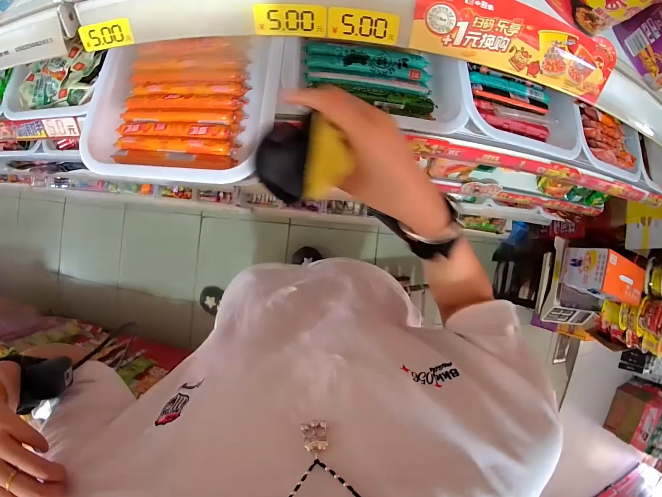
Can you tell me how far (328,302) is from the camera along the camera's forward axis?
410 millimetres

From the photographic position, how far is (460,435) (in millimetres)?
196

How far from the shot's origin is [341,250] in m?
1.49

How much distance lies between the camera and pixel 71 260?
1.31 meters

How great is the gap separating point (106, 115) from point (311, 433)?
0.44 metres

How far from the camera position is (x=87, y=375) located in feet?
0.88

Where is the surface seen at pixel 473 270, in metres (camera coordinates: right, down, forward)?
(0.162, 0.026, 0.349)

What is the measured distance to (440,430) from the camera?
202 millimetres

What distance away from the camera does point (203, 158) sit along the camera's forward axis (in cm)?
36.2

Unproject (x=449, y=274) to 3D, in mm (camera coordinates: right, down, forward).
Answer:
(130, 29, 345)

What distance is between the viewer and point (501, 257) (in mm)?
1554

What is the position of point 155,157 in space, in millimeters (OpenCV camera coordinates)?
(-212, -112, 355)

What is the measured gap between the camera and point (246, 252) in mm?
1452

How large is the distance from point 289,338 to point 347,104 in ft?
0.73
